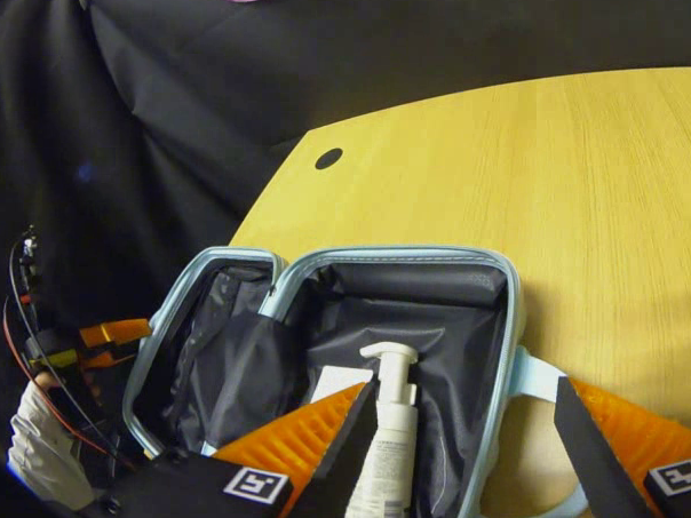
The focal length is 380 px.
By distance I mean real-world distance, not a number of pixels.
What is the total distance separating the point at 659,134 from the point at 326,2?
548mm

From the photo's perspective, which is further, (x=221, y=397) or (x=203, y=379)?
(x=203, y=379)

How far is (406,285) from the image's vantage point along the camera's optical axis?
0.321 meters

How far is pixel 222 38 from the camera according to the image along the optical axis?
0.571 metres

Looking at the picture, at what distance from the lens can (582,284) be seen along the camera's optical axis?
25.5 centimetres

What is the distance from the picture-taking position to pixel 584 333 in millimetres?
232

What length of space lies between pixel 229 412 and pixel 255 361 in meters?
0.063

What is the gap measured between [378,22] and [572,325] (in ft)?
1.884

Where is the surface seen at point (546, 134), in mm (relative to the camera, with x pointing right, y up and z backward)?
(247, 183, -390)

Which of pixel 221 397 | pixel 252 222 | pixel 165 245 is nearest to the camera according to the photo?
pixel 221 397

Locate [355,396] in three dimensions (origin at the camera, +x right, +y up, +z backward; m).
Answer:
(0.001, -0.065, -0.145)

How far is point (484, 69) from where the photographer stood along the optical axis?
0.509 metres

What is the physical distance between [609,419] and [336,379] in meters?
0.268

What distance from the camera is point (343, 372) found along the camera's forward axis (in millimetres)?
335

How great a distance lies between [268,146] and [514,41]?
587 mm

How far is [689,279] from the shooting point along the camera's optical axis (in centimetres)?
19.4

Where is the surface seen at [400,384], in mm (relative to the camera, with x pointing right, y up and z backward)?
(39, -114, -277)

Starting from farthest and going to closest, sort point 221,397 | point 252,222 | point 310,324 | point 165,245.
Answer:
point 165,245 > point 252,222 > point 310,324 > point 221,397

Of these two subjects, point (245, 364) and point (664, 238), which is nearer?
point (664, 238)

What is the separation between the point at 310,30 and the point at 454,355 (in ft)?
1.989

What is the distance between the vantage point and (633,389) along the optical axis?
184 millimetres

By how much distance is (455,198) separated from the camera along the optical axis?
1.323ft

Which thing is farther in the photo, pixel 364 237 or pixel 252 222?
pixel 252 222
